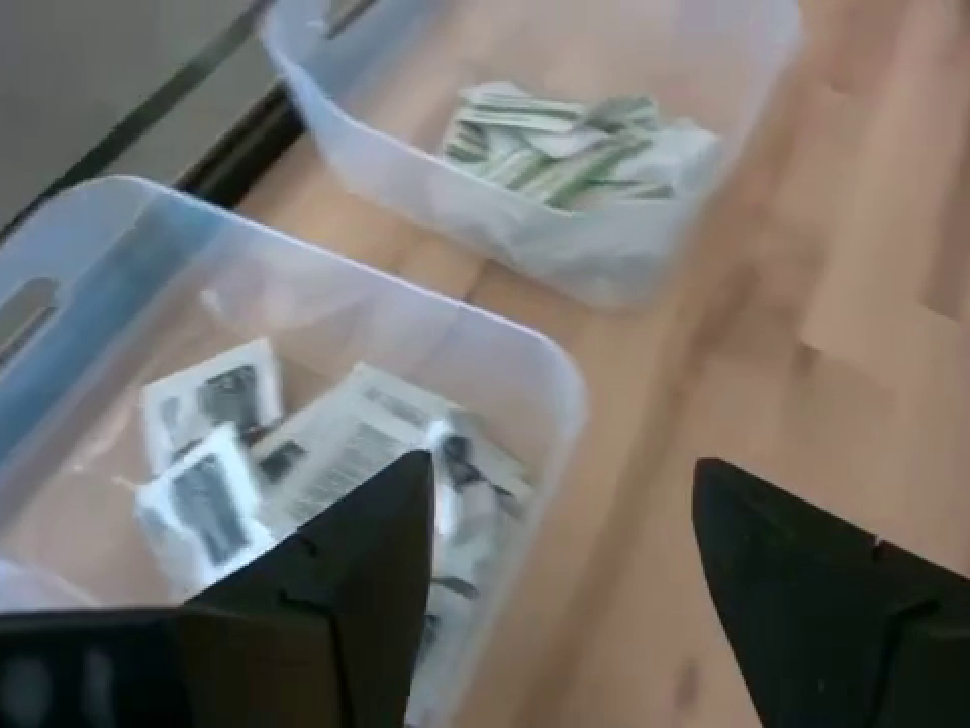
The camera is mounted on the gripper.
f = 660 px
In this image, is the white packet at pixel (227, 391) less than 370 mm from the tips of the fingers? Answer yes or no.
yes

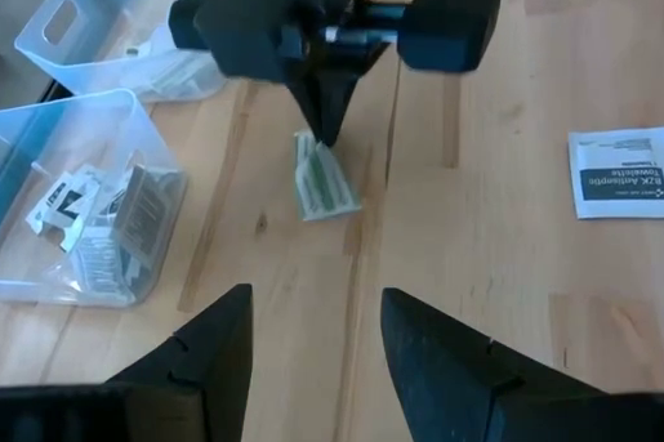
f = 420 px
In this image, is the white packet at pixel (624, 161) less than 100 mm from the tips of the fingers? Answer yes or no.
no

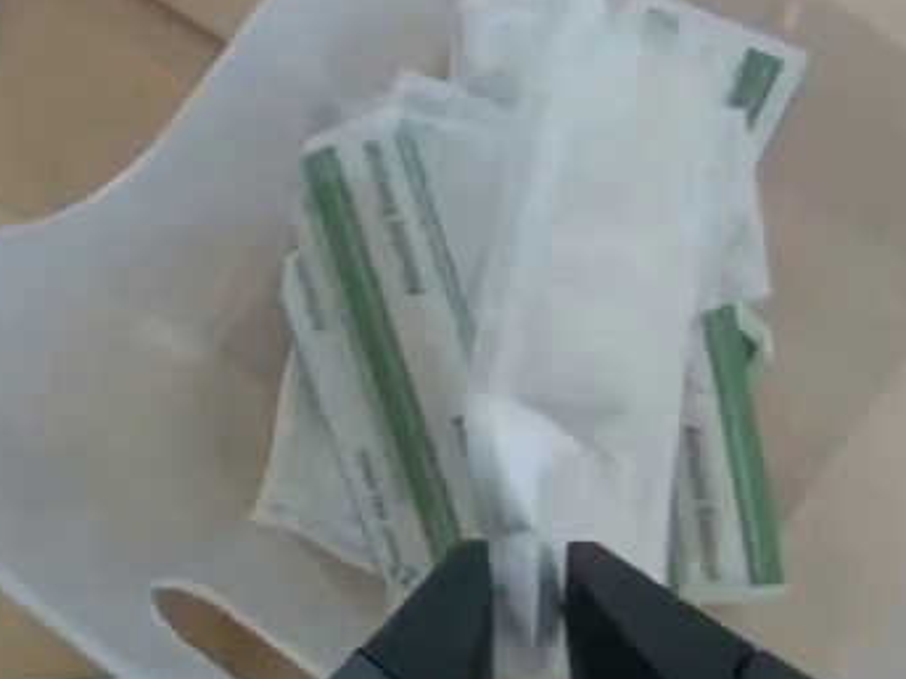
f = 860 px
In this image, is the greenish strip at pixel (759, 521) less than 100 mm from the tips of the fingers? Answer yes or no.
yes

